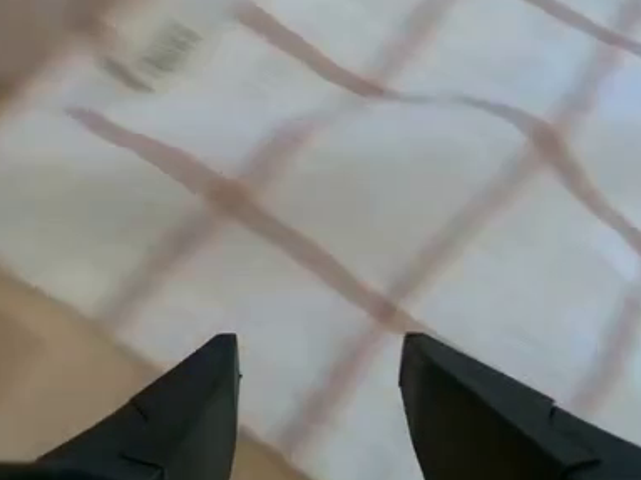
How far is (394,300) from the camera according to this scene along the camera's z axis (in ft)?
0.522

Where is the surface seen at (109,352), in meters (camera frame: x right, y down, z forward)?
(-0.056, 0.030, 0.137)

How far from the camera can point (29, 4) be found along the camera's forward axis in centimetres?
15.7

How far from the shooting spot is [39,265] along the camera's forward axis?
0.138 meters

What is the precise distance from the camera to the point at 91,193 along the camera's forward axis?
0.482 ft

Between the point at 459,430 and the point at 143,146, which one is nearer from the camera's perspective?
the point at 459,430

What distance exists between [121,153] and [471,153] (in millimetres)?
107

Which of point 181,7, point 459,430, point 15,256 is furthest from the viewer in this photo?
point 181,7

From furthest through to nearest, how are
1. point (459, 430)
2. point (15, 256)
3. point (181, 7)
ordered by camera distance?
point (181, 7)
point (15, 256)
point (459, 430)

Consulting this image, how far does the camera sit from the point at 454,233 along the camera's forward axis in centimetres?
16.9

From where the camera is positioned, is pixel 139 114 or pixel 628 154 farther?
pixel 628 154

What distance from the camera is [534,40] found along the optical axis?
19.6cm

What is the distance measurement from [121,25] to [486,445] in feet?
0.504

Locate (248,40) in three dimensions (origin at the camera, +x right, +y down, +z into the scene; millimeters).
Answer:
(-23, -62, 171)

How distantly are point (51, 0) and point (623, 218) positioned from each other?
0.191 m

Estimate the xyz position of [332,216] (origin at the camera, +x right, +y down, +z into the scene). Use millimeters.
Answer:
(3, -7, 162)

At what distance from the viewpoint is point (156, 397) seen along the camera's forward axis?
0.236 ft

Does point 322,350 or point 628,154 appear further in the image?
point 628,154

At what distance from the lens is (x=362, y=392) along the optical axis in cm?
15.0

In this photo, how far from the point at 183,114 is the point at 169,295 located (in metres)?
0.055

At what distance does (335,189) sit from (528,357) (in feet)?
0.244

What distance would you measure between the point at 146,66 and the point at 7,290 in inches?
3.04

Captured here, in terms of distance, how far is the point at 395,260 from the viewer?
0.163 meters
